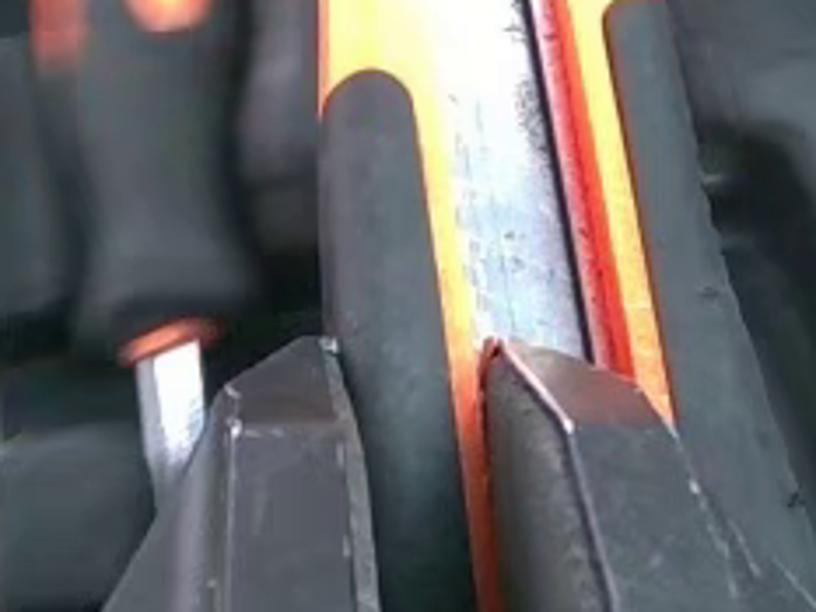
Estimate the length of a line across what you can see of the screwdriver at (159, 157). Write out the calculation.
Physical size ≈ 2.1 cm
Edge pixels: (65, 162), (230, 154)
Size in the image = sqrt((230 - 65)^2 + (162 - 154)^2) = 165 px
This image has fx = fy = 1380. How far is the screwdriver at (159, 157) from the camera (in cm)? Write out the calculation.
Depth = focal length * physical size / size in the image = 1380 * 2.1 / 165 = 17.6 cm
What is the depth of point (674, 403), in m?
0.10
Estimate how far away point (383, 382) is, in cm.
10.0
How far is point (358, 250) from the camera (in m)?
0.11
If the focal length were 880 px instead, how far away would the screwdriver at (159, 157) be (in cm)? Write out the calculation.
Depth = focal length * physical size / size in the image = 880 * 2.1 / 165 = 11.2 cm
